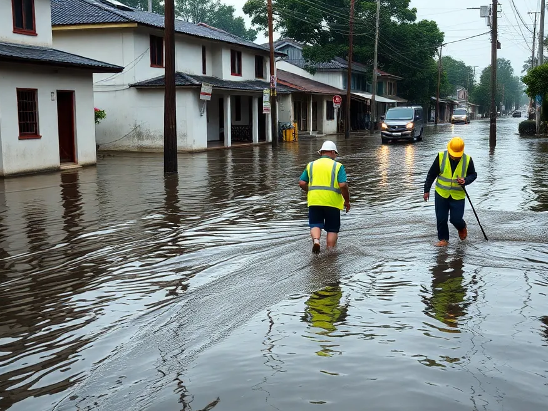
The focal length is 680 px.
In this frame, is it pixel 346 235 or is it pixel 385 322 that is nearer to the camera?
pixel 385 322

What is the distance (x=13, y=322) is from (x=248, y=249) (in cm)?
377

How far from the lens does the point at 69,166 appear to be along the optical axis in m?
22.7

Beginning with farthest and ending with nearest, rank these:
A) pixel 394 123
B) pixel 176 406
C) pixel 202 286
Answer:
1. pixel 394 123
2. pixel 202 286
3. pixel 176 406

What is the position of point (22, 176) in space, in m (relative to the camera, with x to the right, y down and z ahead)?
(-7.31, -0.85, 19.99)

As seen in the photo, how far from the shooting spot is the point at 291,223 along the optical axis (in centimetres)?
1158

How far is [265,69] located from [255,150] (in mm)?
10765

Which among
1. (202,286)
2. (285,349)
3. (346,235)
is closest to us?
(285,349)

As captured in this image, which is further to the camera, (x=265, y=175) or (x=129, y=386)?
(x=265, y=175)

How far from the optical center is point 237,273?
8.18 meters

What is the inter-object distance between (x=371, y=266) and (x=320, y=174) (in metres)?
1.38

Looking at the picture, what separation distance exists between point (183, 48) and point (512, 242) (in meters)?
25.5

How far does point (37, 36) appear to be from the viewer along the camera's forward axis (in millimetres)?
22485

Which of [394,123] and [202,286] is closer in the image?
[202,286]

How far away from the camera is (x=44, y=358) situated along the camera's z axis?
5.42 metres

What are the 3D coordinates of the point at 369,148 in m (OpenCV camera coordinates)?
(4.86, -2.91, 34.27)

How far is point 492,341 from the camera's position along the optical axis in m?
5.63

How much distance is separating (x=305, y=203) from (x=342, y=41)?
161ft

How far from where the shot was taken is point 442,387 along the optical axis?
4.72 m

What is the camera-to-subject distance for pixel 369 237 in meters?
10.3

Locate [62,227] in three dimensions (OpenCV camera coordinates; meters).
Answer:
(-3.51, 0.36, 11.39)

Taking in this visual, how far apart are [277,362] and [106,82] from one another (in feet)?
92.5

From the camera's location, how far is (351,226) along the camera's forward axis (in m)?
11.3
